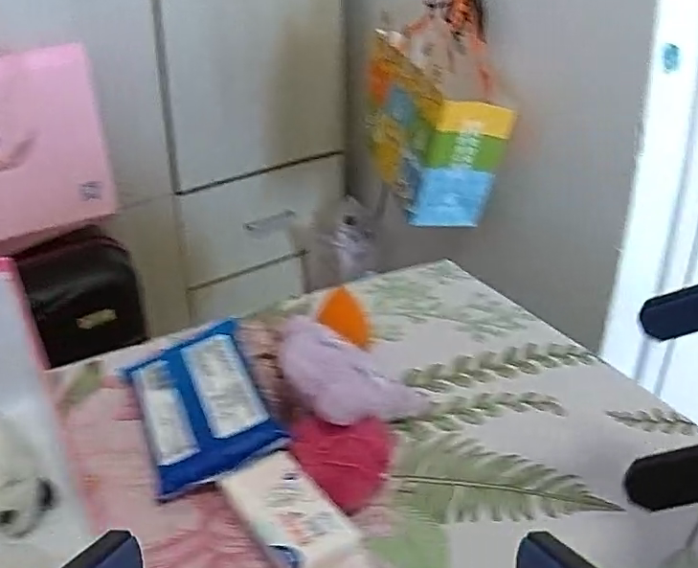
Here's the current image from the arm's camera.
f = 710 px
how much further is the floral-cloth table @ (506, 397) than the red yarn ball @ (342, 455) from the cam
a. 20 cm
b. 10 cm
-> b
how much further is the blue wipes pack @ (205, 402) than point (234, 505) from the cam
a. 4 cm
b. 2 cm
c. 6 cm
-> c
how much further is the black suitcase @ (85, 296) than the purple plush @ (342, 374) from the cam
a. 93 cm
b. 52 cm
-> b
Which is nearer to the camera, would you say: point (597, 500) or the colourful bag @ (438, 148)?
a. the colourful bag @ (438, 148)
b. point (597, 500)
-> b
What's the camera depth reading for point (376, 436)?
a. 81 cm
b. 39 cm
-> b
Could you figure out which of point (392, 464) and point (290, 280) is farther away?
a. point (290, 280)
b. point (392, 464)
-> a
how far away is point (259, 382) from the camera in this shot
a. 78 cm
b. 43 cm
-> b
